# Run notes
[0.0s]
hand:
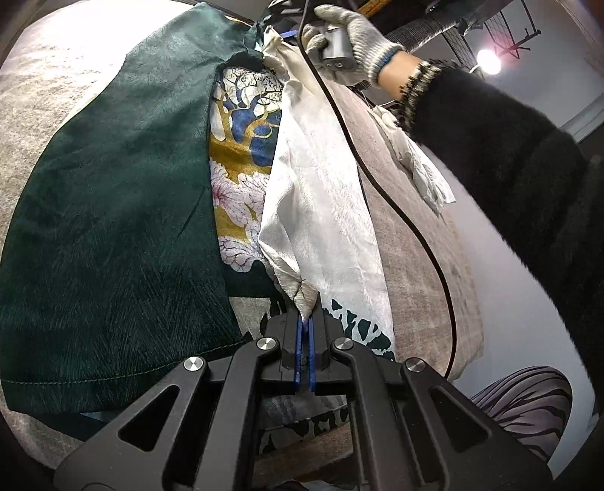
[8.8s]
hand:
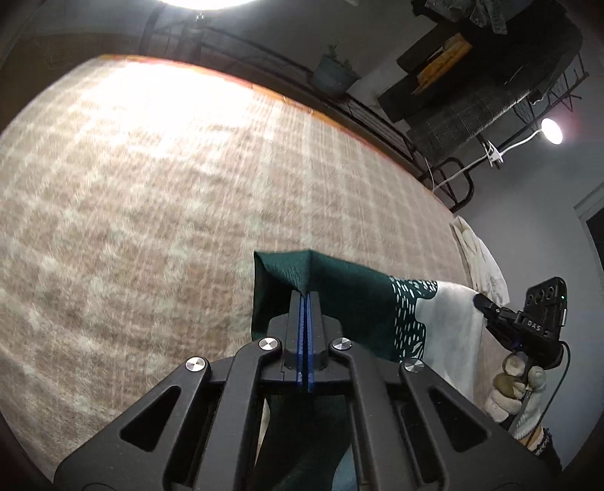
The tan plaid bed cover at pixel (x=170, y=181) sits sixteen centimetres from the camera.
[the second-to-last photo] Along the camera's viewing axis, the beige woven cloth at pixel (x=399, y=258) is twenty-three centimetres out.
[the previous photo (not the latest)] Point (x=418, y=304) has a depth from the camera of twenty-two centimetres.
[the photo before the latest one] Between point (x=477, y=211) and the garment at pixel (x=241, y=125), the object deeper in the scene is point (x=477, y=211).
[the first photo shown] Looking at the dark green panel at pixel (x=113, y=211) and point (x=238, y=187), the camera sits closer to the dark green panel at pixel (x=113, y=211).
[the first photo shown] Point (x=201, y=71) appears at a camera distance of fifteen centimetres.
